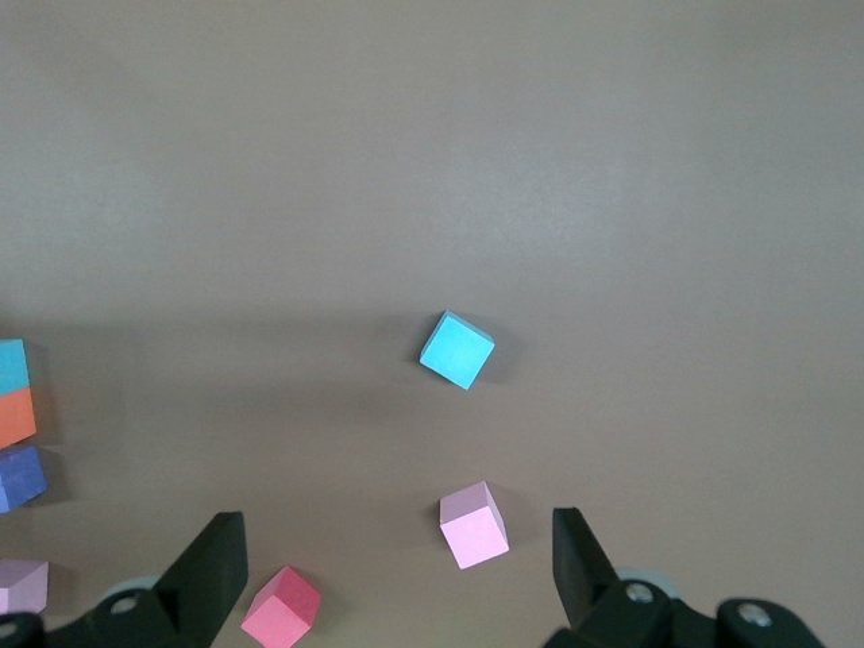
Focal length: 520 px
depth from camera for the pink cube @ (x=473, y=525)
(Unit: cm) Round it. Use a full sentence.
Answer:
The distance between the lens and the pink cube @ (x=473, y=525) is 58 cm.
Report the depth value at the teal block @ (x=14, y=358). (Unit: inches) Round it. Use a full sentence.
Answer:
Looking through the camera, the teal block @ (x=14, y=358) is about 24 in away.
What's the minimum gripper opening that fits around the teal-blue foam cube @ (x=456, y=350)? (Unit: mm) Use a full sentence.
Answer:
The teal-blue foam cube @ (x=456, y=350) is approximately 63 mm in width.
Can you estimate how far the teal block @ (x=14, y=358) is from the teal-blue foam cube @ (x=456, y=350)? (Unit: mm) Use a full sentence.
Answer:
The segment joining the teal-blue foam cube @ (x=456, y=350) and the teal block @ (x=14, y=358) has a length of 516 mm.
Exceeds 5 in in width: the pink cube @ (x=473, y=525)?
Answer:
no
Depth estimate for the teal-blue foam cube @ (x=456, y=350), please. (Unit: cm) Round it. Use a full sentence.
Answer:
Seen from the camera, the teal-blue foam cube @ (x=456, y=350) lies at a depth of 56 cm.
